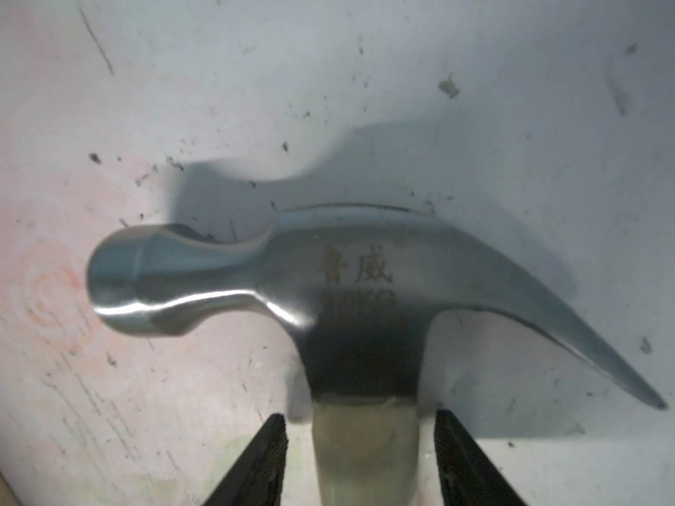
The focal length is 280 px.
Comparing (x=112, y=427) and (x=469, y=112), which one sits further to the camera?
(x=112, y=427)

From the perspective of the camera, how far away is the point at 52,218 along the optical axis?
0.340 feet

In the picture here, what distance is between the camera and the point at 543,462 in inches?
3.55

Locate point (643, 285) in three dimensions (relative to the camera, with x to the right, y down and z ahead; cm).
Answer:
(8.8, 0.9, 7.6)

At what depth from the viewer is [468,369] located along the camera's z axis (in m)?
0.089

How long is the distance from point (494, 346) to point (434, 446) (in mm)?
40

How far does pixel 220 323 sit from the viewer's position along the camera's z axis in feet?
0.329

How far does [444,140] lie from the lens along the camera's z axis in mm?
78

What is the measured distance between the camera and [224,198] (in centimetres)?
9.2

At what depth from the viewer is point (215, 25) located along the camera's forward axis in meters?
0.083

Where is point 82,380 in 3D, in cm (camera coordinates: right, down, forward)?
(-9.9, 4.7, 11.5)

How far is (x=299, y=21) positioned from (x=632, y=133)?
9.2 centimetres

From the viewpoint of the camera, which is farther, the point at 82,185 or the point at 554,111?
the point at 82,185

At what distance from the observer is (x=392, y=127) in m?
0.080

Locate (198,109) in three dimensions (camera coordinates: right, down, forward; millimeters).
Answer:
(-41, -40, 88)

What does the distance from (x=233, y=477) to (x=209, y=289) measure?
0.042 meters

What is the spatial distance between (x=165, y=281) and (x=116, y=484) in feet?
0.372

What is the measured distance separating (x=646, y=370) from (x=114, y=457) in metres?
0.196

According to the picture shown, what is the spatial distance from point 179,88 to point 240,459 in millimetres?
98

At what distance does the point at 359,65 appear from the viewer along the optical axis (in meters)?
0.079

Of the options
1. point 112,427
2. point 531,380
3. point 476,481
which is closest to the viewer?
point 476,481

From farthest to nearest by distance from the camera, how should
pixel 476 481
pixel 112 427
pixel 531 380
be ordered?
pixel 112 427
pixel 531 380
pixel 476 481

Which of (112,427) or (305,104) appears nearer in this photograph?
(305,104)
